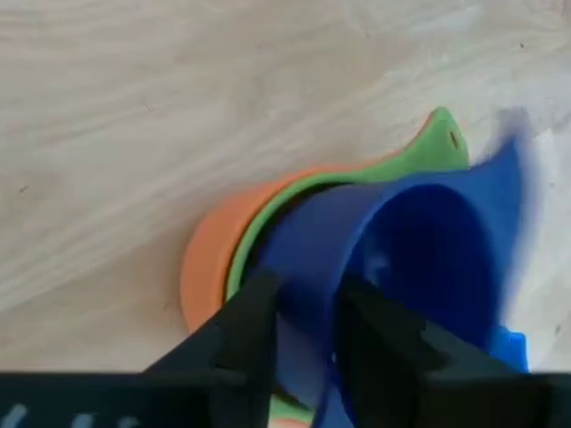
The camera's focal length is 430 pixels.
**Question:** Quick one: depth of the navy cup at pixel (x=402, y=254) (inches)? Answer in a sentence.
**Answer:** From the viewpoint of this photo, the navy cup at pixel (x=402, y=254) is 5.7 inches away.

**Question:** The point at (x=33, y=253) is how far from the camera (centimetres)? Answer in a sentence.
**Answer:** The z-distance from the camera to the point at (x=33, y=253) is 14.0 centimetres.

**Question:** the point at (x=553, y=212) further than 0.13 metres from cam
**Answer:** Yes.

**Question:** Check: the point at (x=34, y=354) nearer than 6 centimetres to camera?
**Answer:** No.

